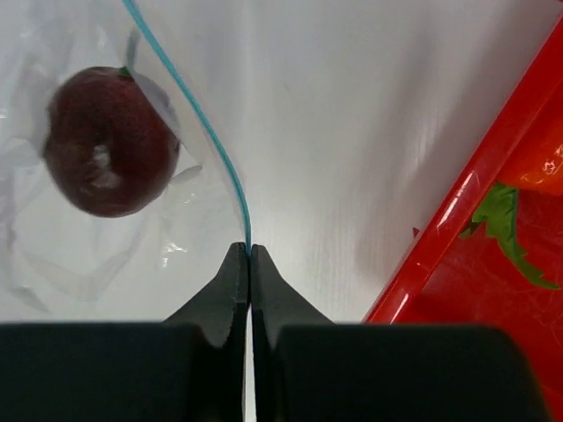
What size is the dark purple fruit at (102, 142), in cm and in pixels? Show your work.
True span ≈ 5.9 cm
Opposite edges: (61, 86), (147, 203)
Span in the image = sqrt((147 - 61)^2 + (203 - 86)^2) = 145 px
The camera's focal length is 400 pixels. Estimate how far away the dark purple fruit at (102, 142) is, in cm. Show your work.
Distance = focal length * true span / span in the image = 400 * 5.9 / 145 = 16.3 cm
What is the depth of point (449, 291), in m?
0.266
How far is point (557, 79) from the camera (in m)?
0.162
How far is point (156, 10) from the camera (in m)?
0.295
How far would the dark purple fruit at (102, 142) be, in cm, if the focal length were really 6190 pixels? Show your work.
Distance = focal length * true span / span in the image = 6190 * 5.9 / 145 = 251.9 cm
